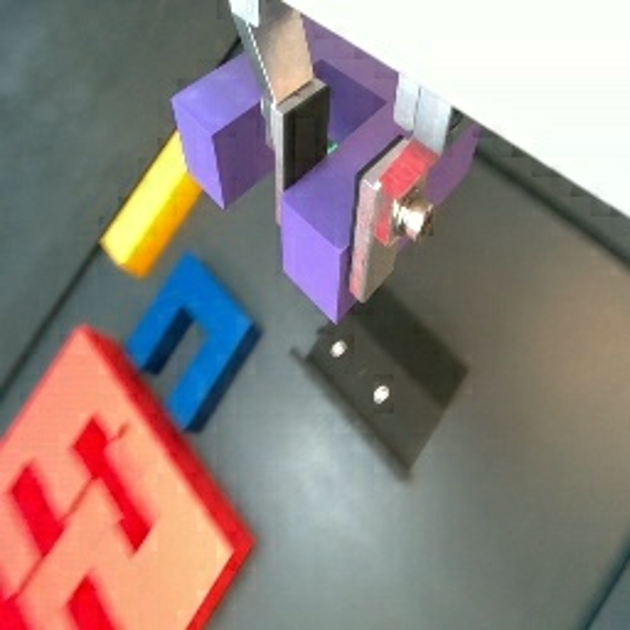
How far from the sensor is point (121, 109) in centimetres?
44.3

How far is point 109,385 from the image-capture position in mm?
362

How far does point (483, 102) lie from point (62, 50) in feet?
1.590

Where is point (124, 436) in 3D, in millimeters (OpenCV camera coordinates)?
(-171, 83, 357)

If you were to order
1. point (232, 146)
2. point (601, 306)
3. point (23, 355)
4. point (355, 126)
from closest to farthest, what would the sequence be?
point (232, 146) → point (355, 126) → point (601, 306) → point (23, 355)

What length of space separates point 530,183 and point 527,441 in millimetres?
177

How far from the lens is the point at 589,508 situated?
0.299 meters

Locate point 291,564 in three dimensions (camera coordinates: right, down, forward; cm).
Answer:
(-1.4, 16.5, 34.2)

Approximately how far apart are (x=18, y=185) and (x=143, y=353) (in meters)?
0.204

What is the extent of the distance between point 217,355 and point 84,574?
7.29 inches

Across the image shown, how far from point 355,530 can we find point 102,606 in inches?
9.53

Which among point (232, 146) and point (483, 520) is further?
point (483, 520)

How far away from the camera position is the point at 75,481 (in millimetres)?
349

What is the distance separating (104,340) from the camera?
15.92 inches

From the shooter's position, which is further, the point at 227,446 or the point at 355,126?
the point at 227,446

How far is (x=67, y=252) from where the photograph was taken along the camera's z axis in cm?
45.3

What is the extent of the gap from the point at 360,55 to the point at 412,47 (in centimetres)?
13.4

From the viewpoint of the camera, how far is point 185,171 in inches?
16.42

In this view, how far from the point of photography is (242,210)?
1.416 feet

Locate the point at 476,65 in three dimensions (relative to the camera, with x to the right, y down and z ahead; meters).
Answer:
(0.030, -0.034, 0.068)

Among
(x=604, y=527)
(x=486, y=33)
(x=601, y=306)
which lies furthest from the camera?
(x=601, y=306)

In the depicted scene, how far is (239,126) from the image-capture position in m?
0.175
